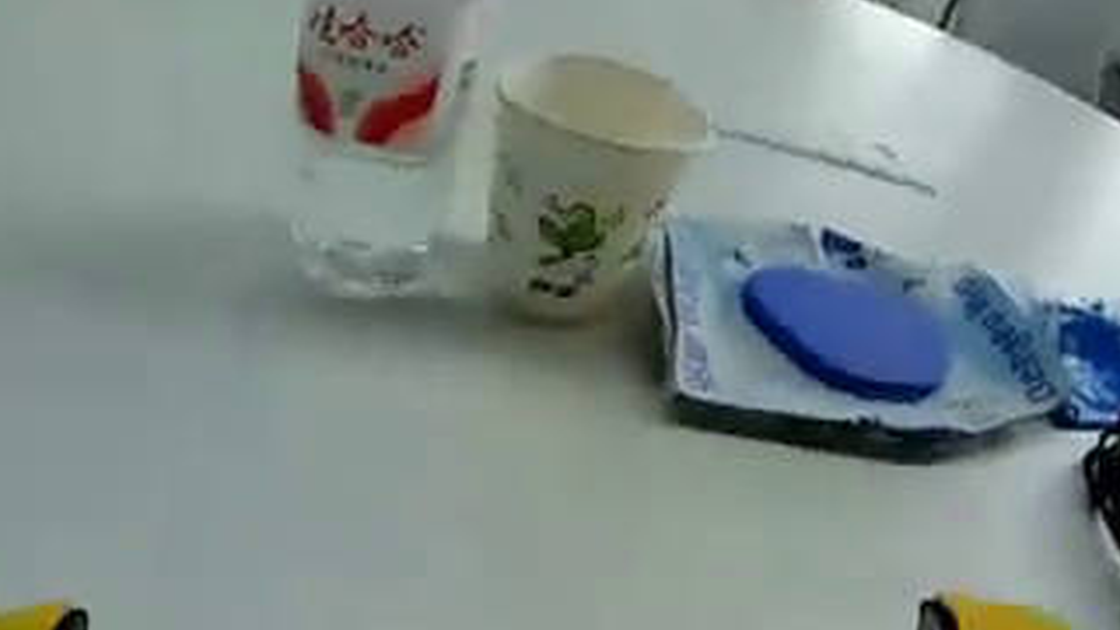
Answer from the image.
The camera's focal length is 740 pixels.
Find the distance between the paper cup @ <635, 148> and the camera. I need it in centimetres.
Roughly 21.4 centimetres from the viewpoint.
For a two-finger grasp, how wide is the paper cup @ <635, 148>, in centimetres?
Around 5.7 centimetres, I'd say.
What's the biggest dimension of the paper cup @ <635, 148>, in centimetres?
About 9.2 centimetres.
